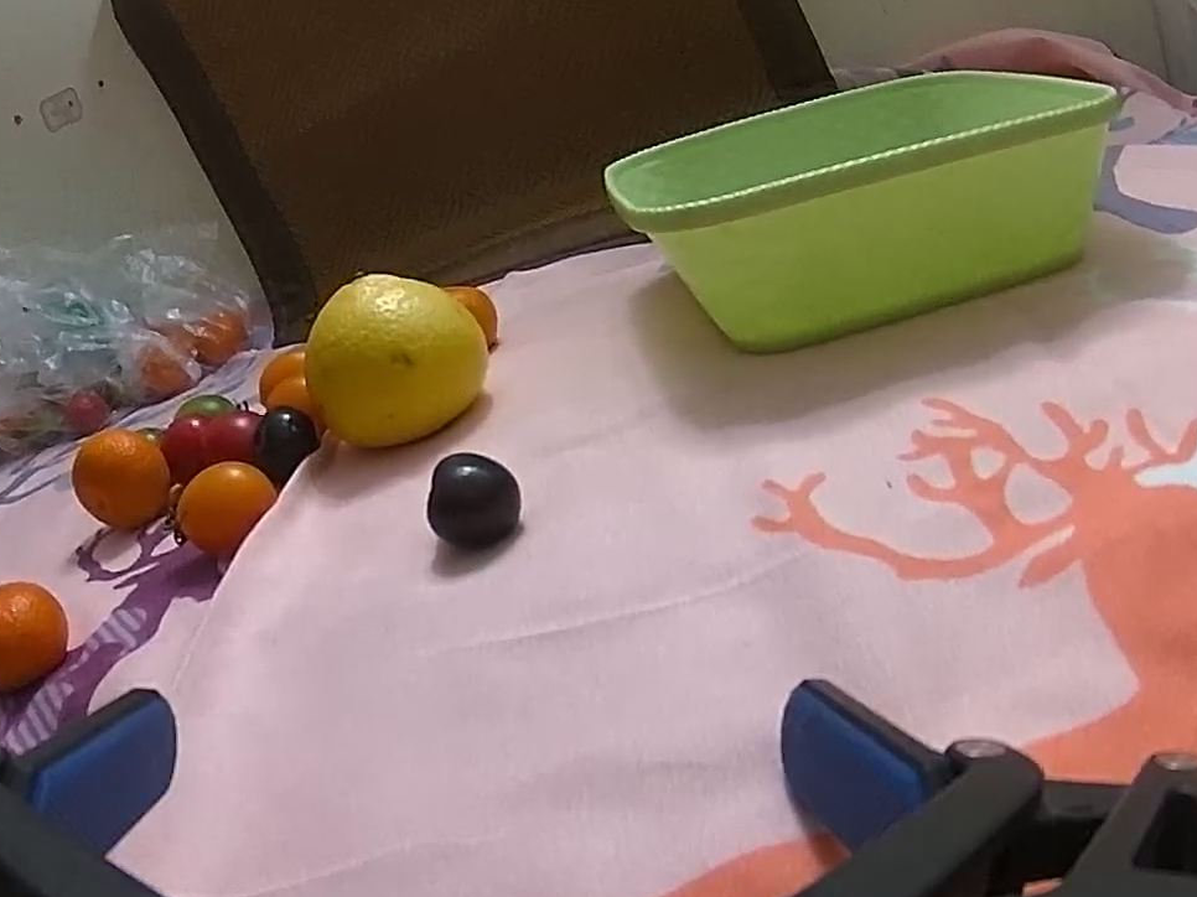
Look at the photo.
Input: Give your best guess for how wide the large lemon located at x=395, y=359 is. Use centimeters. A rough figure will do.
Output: 6
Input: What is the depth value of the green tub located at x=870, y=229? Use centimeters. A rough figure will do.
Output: 24
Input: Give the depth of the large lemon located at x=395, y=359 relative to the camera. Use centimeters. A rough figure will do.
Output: 30
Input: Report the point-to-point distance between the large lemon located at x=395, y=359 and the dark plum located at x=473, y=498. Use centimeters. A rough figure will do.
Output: 8
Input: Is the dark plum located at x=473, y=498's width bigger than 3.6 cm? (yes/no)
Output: no
